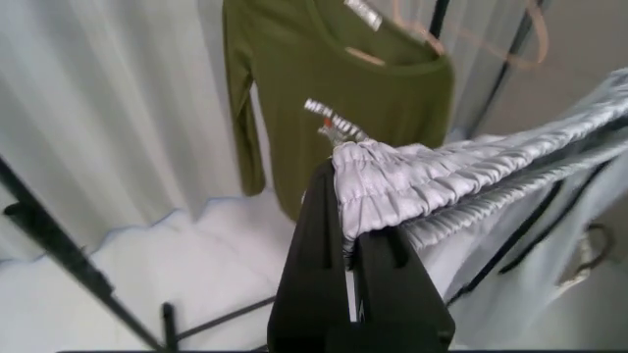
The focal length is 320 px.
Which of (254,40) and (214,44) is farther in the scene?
(214,44)

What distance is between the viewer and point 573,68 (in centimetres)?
116.0

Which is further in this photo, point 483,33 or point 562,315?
point 483,33

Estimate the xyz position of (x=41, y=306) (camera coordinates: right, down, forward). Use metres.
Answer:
(-0.927, 0.443, 1.081)

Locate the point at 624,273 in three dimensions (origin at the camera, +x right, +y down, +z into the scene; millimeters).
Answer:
(1157, 354, 1171)

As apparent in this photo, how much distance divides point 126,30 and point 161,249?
0.793 metres

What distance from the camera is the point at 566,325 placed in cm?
104.3

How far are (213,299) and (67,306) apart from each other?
499 mm

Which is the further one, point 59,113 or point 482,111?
point 482,111

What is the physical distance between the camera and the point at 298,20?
487 millimetres

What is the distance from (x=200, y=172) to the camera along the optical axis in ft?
4.198

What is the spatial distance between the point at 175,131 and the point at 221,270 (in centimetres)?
52.9

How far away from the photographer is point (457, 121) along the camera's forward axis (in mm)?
1745

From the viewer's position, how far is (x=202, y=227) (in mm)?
1322

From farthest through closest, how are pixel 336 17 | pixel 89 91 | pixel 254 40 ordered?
pixel 89 91 → pixel 254 40 → pixel 336 17

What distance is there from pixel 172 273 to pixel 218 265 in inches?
6.64

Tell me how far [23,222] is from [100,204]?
2.711 feet

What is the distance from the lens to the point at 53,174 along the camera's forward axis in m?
1.020

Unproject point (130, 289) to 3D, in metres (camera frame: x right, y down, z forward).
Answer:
(-0.645, 0.400, 1.125)

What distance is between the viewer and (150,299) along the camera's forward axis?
3.619 feet

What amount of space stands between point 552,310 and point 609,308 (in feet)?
0.615

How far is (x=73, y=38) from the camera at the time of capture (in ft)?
2.729

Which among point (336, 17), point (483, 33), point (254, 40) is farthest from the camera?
point (483, 33)
